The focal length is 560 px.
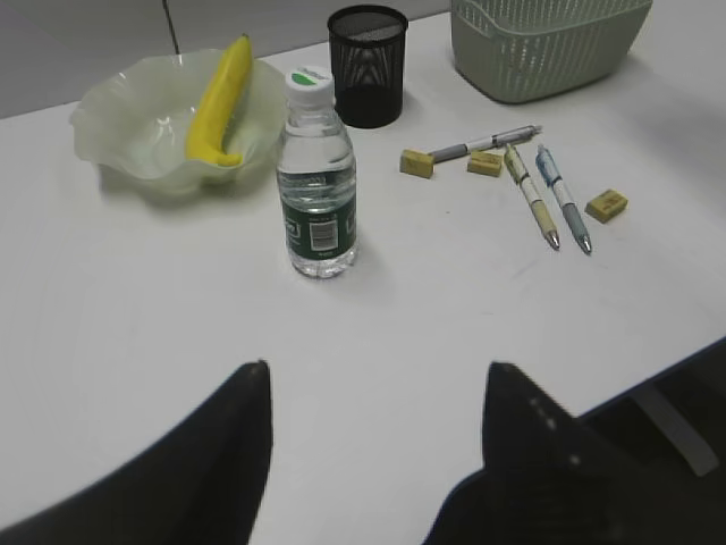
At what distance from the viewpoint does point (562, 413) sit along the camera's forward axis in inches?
3.74

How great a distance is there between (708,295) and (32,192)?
0.609m

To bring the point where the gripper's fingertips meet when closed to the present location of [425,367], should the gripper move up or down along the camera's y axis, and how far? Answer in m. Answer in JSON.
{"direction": "down", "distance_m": 0.049}

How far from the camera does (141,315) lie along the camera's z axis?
1.448 feet

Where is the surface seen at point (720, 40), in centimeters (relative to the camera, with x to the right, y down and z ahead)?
(45.9, -27.0, 72.1)

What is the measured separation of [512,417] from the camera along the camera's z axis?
98mm

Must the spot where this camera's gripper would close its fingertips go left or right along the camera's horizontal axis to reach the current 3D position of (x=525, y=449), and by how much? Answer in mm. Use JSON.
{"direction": "right", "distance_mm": 24}

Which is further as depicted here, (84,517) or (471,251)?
(471,251)

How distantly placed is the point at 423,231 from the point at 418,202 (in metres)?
0.038

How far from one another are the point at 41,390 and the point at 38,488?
7.3 cm

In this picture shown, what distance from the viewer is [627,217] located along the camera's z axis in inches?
19.88

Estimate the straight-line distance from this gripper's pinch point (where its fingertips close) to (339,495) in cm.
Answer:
25.2

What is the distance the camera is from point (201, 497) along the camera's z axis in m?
0.076

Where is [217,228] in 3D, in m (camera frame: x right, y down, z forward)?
(-0.132, -0.020, 0.506)

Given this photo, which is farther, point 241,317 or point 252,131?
point 252,131

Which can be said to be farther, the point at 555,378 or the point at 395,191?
the point at 395,191

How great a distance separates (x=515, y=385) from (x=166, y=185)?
463 millimetres

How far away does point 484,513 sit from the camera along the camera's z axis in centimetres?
33.6

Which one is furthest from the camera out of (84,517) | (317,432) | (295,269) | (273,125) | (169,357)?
(273,125)

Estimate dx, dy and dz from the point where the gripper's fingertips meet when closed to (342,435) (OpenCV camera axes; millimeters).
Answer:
(-17, 86, 250)

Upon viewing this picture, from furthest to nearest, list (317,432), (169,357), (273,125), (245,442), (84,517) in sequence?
(273,125), (169,357), (317,432), (245,442), (84,517)

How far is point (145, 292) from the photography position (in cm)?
45.7

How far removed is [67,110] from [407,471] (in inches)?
21.79

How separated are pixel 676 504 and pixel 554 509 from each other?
0.054ft

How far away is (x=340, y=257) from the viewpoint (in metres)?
0.441

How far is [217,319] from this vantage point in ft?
1.432

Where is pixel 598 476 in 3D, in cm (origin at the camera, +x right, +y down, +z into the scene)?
(3.2, 3.0, 7.6)
